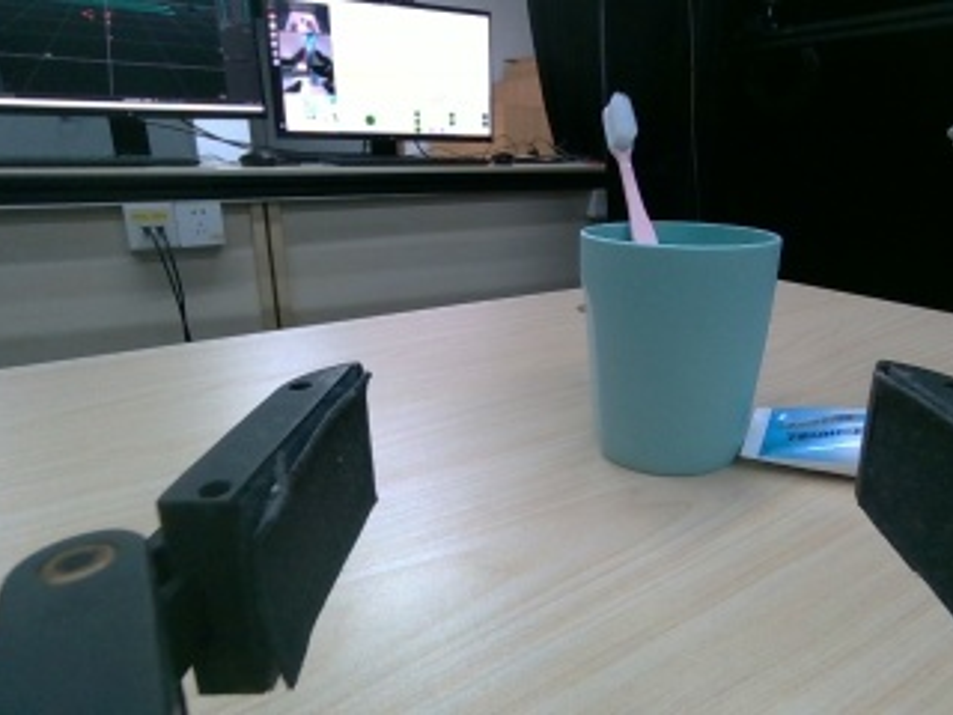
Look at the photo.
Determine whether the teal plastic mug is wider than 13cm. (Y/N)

N.

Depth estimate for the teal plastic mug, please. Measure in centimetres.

24.8cm.

